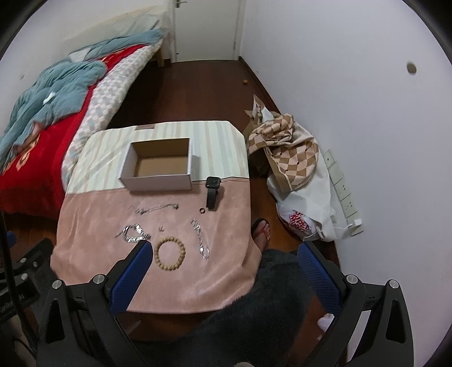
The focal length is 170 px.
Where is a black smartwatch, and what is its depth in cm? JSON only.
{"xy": [212, 184], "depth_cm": 40.6}
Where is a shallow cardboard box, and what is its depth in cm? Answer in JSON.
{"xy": [154, 165], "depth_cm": 47.4}
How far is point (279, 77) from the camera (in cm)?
111.7
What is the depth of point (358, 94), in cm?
48.2
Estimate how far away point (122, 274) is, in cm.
6.9
